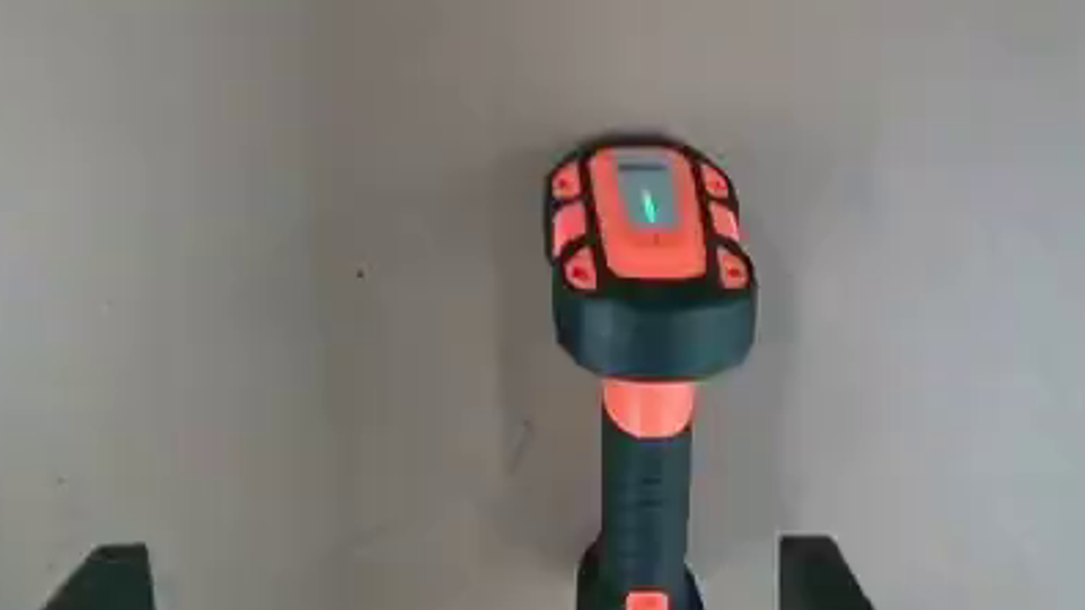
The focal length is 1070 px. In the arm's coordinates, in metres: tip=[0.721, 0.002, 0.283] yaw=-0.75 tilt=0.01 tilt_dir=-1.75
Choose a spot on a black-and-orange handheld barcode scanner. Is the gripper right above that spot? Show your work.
Black-and-orange handheld barcode scanner: pixel (655, 276)
Going straight down, the gripper lands at: (511, 227)
Error right in the picture ≈ 0.049 m
Error up in the picture ≈ -0.002 m
Picture right, in the arm's axes = (cos(yaw), sin(yaw)) = (cos(-0.75), sin(-0.75)) = (0.732, -0.682)
Picture up, in the arm's axes = (-sin(yaw), cos(yaw)) = (0.682, 0.732)
Move = error right × picture right + error up × picture up = 0.049 × (0.732, -0.682) + (-0.002) × (0.682, 0.732) = (0.035, -0.035) m
Target = tip + move = (0.721, 0.002) + (0.035, -0.035) = (0.756, -0.033) m
Length of the move = √(0.035² + (-0.035)²) = 0.049 m
Lined up (within 0.02 m)? 0.049 ≥ 0.02, so no
